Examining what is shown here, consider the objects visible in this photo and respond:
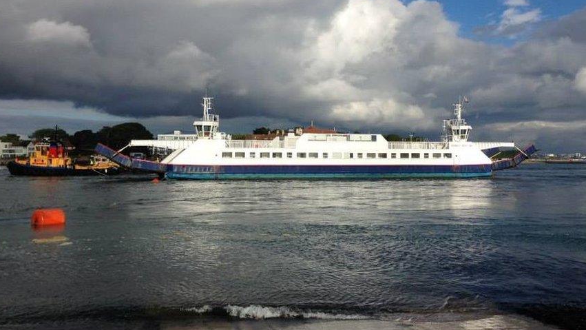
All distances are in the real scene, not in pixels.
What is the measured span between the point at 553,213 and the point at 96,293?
78.8 ft

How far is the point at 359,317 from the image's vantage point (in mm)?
8609

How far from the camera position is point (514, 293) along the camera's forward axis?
10448 mm

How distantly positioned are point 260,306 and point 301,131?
195 feet

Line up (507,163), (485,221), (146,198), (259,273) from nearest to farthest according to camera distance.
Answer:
(259,273)
(485,221)
(146,198)
(507,163)

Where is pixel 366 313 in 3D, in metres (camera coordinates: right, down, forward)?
(1.37, 2.77, 8.90)

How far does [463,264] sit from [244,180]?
4592 centimetres

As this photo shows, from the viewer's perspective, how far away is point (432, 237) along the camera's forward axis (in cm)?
1802

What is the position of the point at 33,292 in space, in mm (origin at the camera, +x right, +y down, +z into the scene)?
(-5584, 2741, 10298)

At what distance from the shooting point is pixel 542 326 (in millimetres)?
8098

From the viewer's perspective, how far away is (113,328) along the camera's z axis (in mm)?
7987

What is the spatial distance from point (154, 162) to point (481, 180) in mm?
40787

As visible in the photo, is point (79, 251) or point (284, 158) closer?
point (79, 251)

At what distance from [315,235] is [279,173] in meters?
40.2

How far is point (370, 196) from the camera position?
37.0 metres

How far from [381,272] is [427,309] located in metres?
3.20

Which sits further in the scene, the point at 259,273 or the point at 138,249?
the point at 138,249

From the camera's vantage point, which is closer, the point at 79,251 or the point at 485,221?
the point at 79,251

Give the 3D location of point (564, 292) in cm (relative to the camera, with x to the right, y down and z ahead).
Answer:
(598, 281, 1051)

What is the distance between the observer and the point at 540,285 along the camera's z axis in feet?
36.5

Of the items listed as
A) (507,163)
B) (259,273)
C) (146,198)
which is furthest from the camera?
(507,163)

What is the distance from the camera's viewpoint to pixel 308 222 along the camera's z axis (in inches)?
872

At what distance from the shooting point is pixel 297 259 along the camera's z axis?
551 inches
